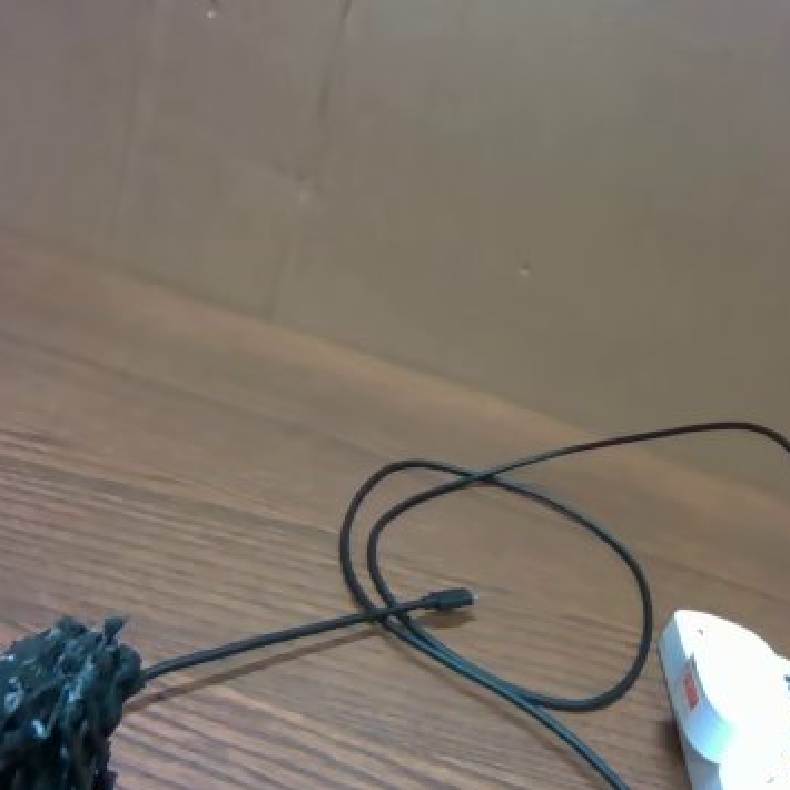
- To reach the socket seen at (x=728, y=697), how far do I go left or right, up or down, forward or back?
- Right: 111 mm, down: 179 mm, forward: 160 mm
